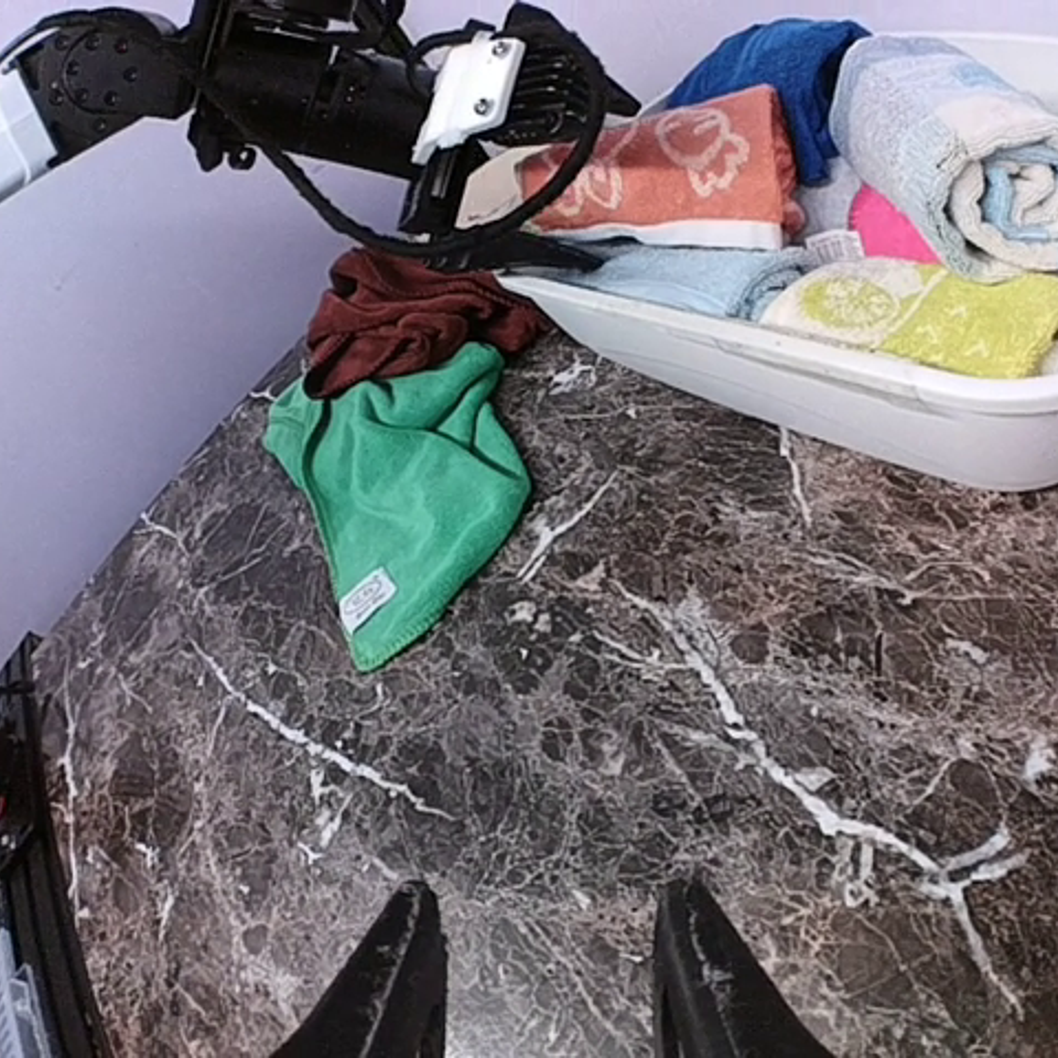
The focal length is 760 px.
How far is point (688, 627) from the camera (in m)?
0.292
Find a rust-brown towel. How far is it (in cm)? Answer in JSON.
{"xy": [393, 318], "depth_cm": 45.5}
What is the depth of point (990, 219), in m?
0.210
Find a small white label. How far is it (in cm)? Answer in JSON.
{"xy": [373, 594], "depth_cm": 39.6}
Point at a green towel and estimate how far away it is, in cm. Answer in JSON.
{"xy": [413, 474], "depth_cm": 41.6}
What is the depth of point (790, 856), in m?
0.218
